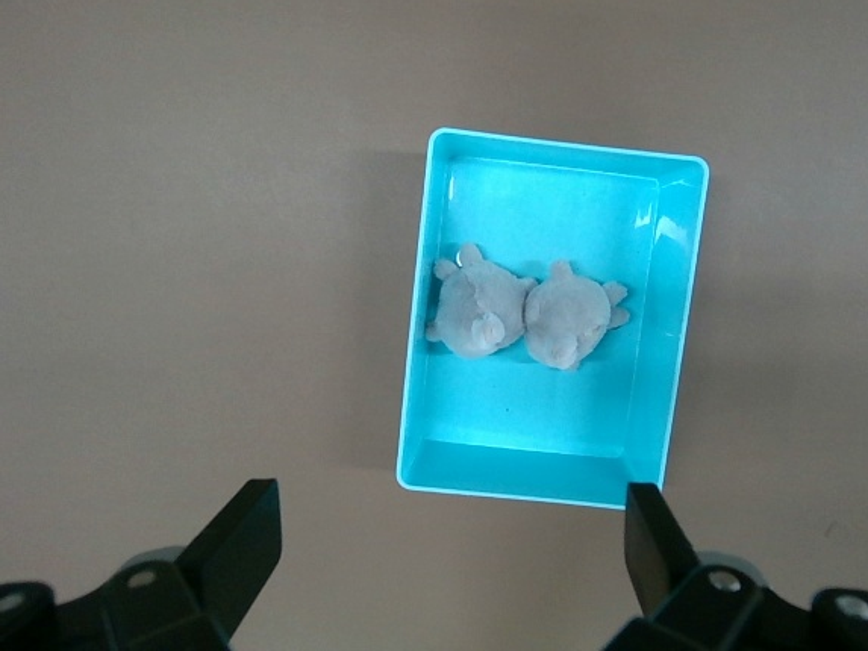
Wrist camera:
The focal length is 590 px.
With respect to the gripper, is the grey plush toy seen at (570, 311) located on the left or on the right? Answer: I'm going with right.
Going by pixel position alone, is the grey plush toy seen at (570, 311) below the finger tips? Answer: No.
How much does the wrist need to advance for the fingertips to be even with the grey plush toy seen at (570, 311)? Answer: About 38.1 centimeters along the axis.
